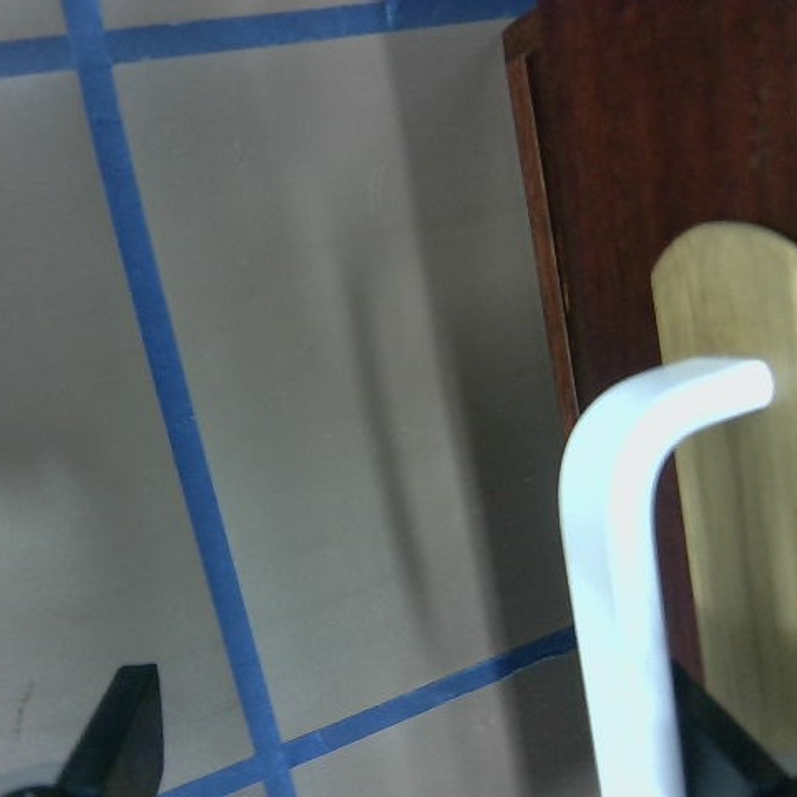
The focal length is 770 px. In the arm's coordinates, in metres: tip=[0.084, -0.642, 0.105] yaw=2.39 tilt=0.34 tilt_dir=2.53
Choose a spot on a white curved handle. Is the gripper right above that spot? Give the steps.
White curved handle: at (626, 435)
Going straight down, the gripper lands at: (261, 551)
Gap right in the image: about 0.028 m
Gap up in the image: about 0.052 m
Image right, in the arm's axes = (cos(yaw), sin(yaw)) = (cos(2.39), sin(2.39)) = (-0.731, 0.683)
Image up, in the arm's axes = (-sin(yaw), cos(yaw)) = (-0.683, -0.731)
Move = gap right * image right + gap up * image up = 0.028 * (-0.731, 0.683) + 0.052 * (-0.683, -0.731) = (-0.056, -0.019) m
Target = tip + move = (0.084, -0.642) + (-0.056, -0.019) = (0.028, -0.661) m
Distance to move = sqrt((-0.056)^2 + (-0.019)^2) = 0.059 m
Lined up (within 0.02 m)? 0.059 >= 0.02, so no
